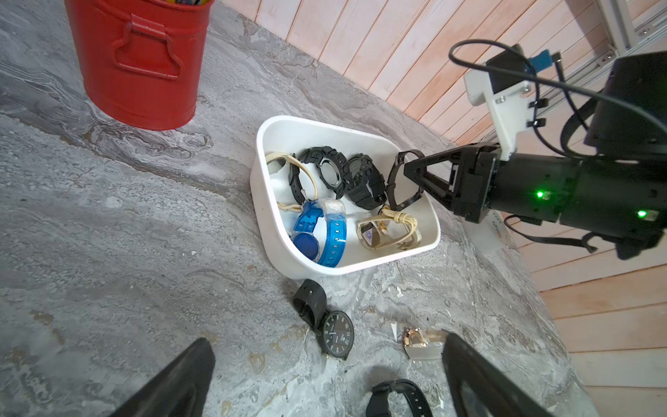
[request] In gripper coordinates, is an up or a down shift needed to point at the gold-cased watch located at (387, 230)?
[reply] down
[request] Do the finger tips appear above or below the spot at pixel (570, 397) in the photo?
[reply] above
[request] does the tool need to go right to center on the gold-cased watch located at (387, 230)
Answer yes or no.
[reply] yes
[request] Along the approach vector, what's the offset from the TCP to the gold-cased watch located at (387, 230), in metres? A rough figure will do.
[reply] 0.21 m
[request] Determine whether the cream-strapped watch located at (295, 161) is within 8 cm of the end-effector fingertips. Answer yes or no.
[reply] no
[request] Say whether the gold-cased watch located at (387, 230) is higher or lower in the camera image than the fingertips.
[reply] higher
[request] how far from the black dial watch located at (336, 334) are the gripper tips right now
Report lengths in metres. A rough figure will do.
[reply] 0.15 m
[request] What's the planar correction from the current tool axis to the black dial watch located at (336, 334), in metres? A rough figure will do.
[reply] right by 0.01 m, then down by 0.11 m
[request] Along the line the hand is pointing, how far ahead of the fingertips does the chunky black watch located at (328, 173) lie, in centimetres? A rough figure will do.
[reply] 23 cm
